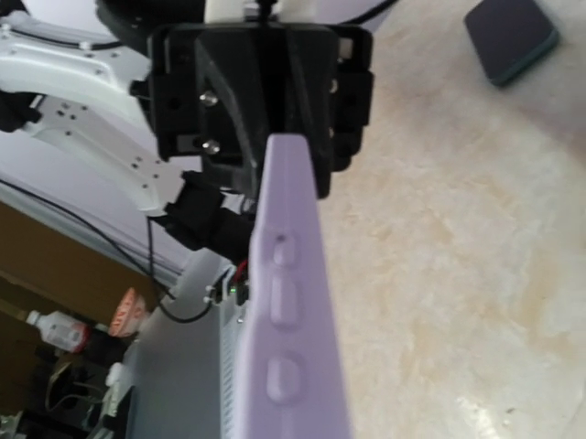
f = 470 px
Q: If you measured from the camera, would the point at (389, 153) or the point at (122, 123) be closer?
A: point at (389, 153)
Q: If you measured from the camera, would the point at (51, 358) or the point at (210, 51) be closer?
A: point at (210, 51)
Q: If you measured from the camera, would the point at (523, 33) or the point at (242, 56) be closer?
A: point at (242, 56)
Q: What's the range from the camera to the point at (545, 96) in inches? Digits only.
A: 13
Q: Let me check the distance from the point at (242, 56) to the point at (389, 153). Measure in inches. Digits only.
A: 13
